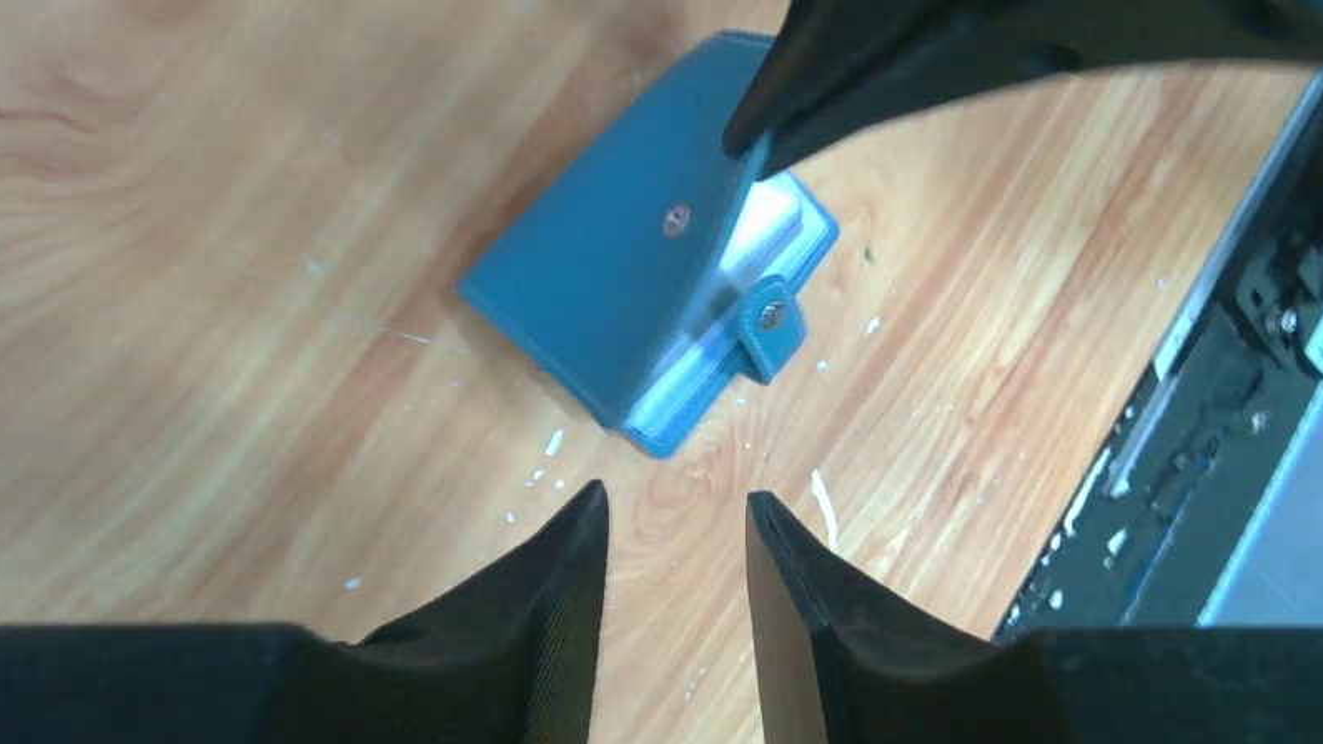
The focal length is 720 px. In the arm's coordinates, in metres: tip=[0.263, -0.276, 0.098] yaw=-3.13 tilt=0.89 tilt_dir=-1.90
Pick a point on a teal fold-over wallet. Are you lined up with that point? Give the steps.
Teal fold-over wallet: at (638, 282)
Where the gripper would land if it went straight down: (580, 449)
Offset right in the image ≈ 0.001 m
Offset up in the image ≈ 0.047 m
Image right, in the arm's axes = (cos(yaw), sin(yaw)) = (cos(-3.13), sin(-3.13)) = (-1.000, -0.012)
Image up, in the arm's axes = (-sin(yaw), cos(yaw)) = (0.012, -1.000)
Move = offset right × image right + offset up × image up = 0.001 × (-1.000, -0.012) + 0.047 × (0.012, -1.000) = (0.000, -0.047) m
Goal = tip + move = (0.263, -0.276) + (0.000, -0.047) = (0.263, -0.323) m
Length of the move = √(0.000² + (-0.047)²) = 0.047 m
Lined up (within 0.02 m)? 0.047 ≥ 0.02, so no
